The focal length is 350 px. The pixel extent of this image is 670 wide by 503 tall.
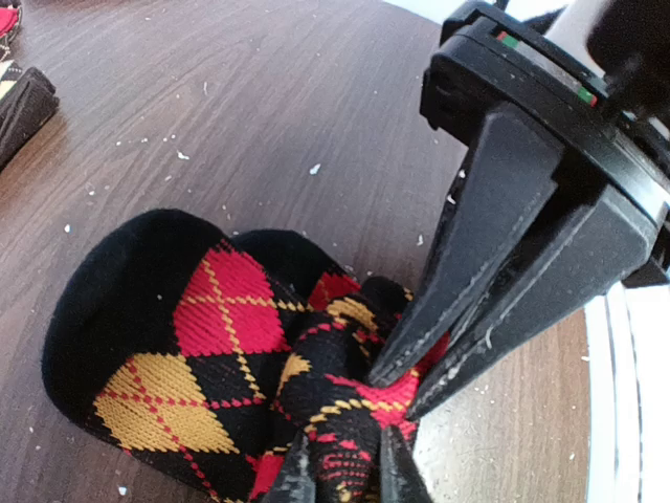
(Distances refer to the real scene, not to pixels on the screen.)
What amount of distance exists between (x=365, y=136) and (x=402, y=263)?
0.283ft

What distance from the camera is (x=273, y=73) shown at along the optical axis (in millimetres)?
213

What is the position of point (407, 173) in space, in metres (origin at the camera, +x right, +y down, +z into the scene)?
(0.036, -0.050, 0.194)

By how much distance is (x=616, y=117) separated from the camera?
6.5 centimetres

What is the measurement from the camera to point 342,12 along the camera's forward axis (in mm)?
310

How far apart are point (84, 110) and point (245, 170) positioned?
11.5cm

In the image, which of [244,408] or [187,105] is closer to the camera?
[244,408]

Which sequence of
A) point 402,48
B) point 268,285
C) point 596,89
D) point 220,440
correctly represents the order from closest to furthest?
point 596,89, point 220,440, point 268,285, point 402,48

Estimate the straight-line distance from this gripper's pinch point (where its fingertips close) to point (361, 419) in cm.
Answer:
2.0

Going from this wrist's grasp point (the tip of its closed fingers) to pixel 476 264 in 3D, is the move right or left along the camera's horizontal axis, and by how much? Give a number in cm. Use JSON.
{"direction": "right", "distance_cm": 2.9}

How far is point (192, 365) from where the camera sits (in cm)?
9.8

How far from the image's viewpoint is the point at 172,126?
0.166 metres

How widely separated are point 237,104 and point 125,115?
6.7cm

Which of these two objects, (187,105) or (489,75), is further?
(187,105)

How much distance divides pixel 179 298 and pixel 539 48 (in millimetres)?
126

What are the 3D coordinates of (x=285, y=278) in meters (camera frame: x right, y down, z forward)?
(-0.021, 0.006, 0.125)

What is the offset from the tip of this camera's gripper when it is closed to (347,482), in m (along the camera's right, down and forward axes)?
(0.000, -0.005, -0.029)

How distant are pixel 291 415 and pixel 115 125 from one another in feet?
0.578

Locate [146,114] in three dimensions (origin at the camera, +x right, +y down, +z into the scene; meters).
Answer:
(-0.112, -0.083, 0.165)

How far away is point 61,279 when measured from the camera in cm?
11.1

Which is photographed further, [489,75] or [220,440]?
[220,440]

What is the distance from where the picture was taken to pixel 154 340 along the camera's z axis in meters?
0.095

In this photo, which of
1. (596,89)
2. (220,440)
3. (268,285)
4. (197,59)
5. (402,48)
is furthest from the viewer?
(402,48)

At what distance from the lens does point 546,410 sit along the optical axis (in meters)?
0.141

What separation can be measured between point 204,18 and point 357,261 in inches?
10.22

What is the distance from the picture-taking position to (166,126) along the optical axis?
0.165 m

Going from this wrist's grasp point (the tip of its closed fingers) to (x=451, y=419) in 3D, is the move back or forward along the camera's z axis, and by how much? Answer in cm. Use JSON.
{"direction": "forward", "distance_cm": 3.5}
